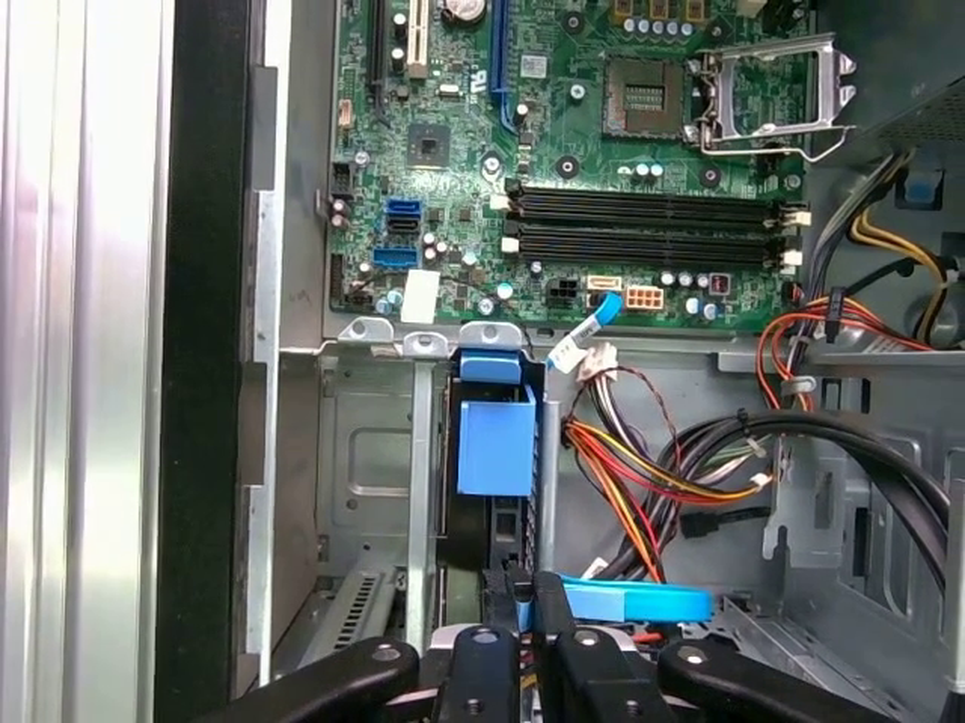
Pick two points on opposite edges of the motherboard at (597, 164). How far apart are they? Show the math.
Actual size ≈ 23.9 cm
Endpoints: (334, 162), (803, 166)
Size in the image = sqrt((803 - 334)^2 + (166 - 162)^2) = 469 px
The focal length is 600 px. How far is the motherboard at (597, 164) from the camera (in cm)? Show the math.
Depth = focal length * actual size / size in the image = 600 * 23.9 / 469 = 30.6 cm
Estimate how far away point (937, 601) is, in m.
0.214
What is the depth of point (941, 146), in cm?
28.8
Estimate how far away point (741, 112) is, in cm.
30.5
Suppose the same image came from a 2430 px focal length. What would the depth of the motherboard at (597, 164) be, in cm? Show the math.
Depth = focal length * actual size / size in the image = 2430 * 23.9 / 469 = 123.8 cm
